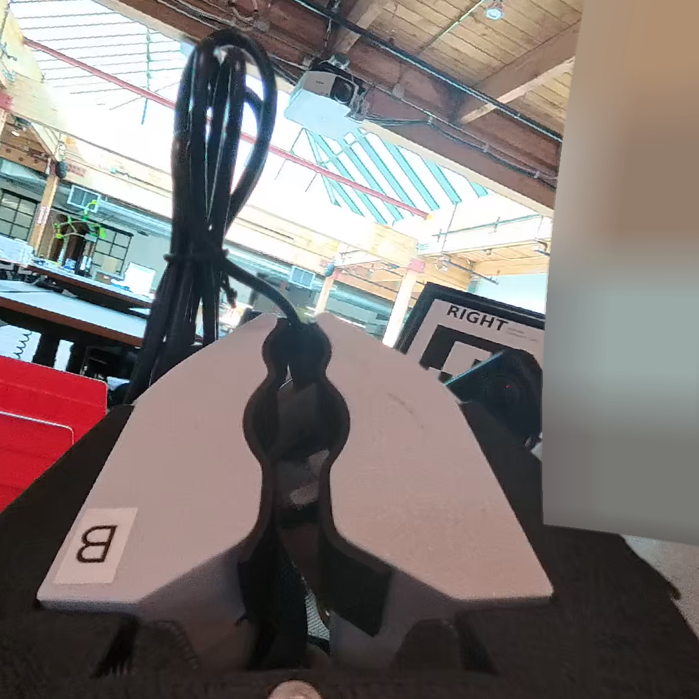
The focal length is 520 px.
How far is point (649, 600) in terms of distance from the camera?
0.224 feet

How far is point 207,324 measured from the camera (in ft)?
0.381

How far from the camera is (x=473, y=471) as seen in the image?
0.088 metres

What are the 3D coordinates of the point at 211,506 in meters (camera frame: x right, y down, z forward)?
(-0.022, 0.024, 0.077)

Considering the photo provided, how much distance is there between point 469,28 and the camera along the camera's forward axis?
12.686 feet

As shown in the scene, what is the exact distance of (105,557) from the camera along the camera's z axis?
68mm

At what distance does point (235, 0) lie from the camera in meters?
3.991

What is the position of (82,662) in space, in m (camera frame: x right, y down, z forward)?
(-0.030, 0.035, 0.054)

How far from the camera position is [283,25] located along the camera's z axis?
4144 millimetres

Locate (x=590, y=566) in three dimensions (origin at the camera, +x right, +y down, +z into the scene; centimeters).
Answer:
(3.1, 2.9, 7.3)

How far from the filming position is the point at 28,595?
0.062 meters

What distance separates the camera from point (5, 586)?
0.062 m
